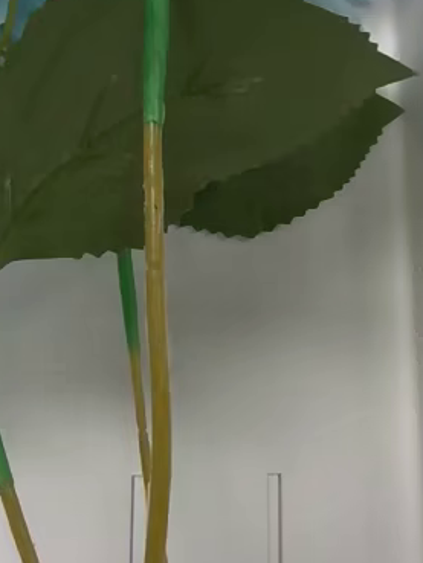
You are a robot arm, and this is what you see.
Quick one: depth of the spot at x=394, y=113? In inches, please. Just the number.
9.7

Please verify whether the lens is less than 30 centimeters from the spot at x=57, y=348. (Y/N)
Y

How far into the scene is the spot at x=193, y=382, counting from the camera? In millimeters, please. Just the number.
219

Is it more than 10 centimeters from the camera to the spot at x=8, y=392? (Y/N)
Y

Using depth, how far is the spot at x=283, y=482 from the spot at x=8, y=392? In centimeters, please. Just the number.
10.3

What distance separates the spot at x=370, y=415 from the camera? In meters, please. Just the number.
0.224

